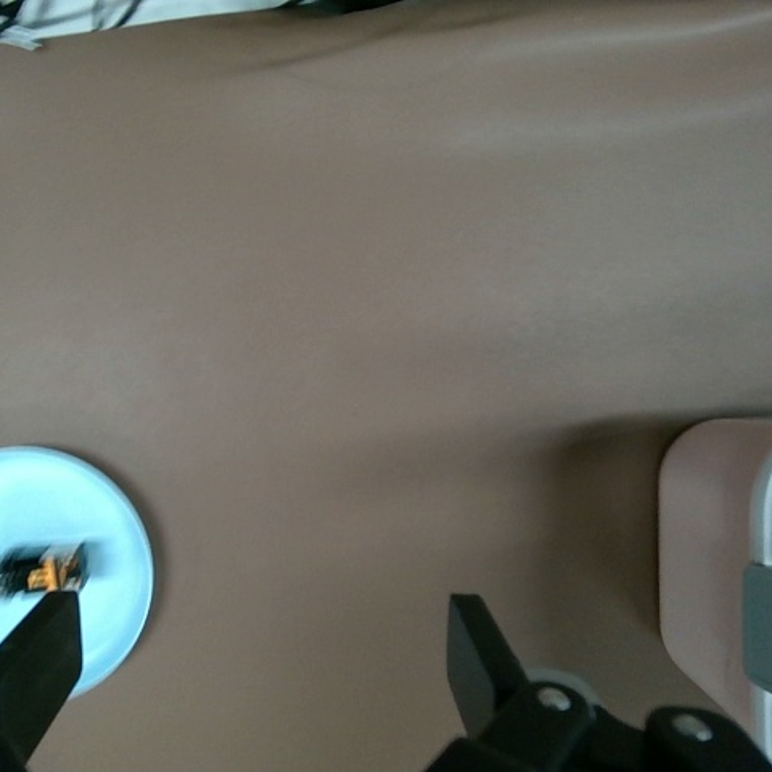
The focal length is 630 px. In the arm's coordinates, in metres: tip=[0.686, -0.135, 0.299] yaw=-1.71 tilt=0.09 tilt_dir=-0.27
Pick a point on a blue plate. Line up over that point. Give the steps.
Blue plate: at (12, 497)
Going straight down, the gripper lands at: (287, 476)
Error right in the image ~ -0.200 m
Error up in the image ~ -0.009 m
Image right, in the arm's axes = (cos(yaw), sin(yaw)) = (cos(-1.71), sin(-1.71)) = (-0.139, -0.990)
Image up, in the arm's axes = (-sin(yaw), cos(yaw)) = (0.990, -0.139)
Move = error right * image right + error up * image up = -0.200 * (-0.139, -0.990) + (-0.009) * (0.990, -0.139) = (0.019, 0.199) m
Target = tip + move = (0.686, -0.135) + (0.019, 0.199) = (0.705, 0.064) m
Distance to move = sqrt(0.019**2 + 0.199**2) = 0.200 m
Lined up already (within 0.02 m)? 0.200 >= 0.02, so no
